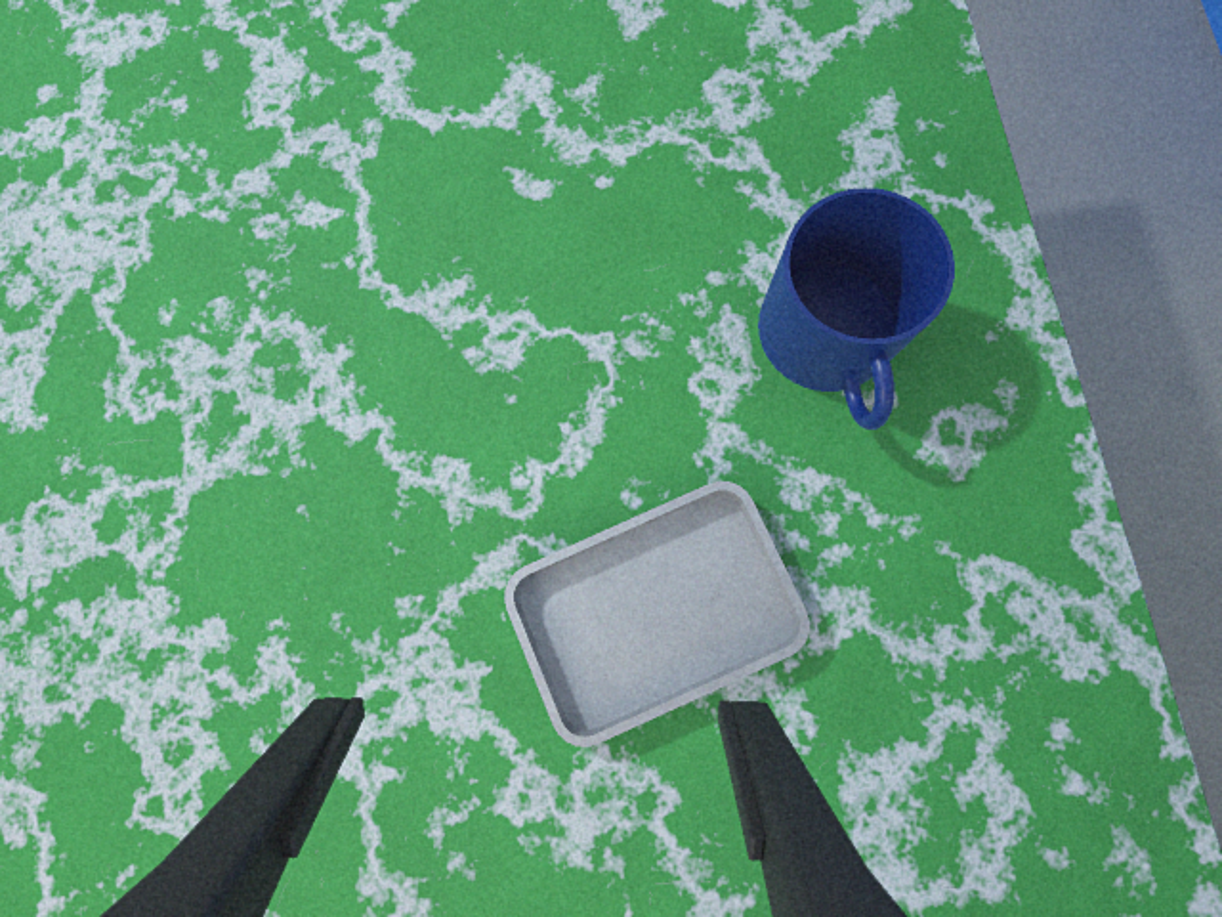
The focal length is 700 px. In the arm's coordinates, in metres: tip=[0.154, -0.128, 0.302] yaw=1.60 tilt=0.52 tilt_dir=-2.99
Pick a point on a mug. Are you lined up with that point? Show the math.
Mug: at (858, 291)
Where the gripper would land: (618, 622)
Error right in the picture ≈ 0.156 m
Error up in the picture ≈ 0.216 m
Picture right, in the arm's axes = (cos(yaw), sin(yaw)) = (cos(1.60), sin(1.60)) = (-0.029, 1.000)
Picture up, in the arm's axes = (-sin(yaw), cos(yaw)) = (-1.000, -0.029)
Move = error right * picture right + error up * picture up = 0.156 * (-0.029, 1.000) + 0.216 * (-1.000, -0.029) = (-0.221, 0.150) m
Goal = tip + move = (0.154, -0.128) + (-0.221, 0.150) = (-0.067, 0.022) m
Length of the move = sqrt((-0.221)^2 + 0.150^2) = 0.267 m
Lined up (within 0.02 m)? 0.267 >= 0.02, so no
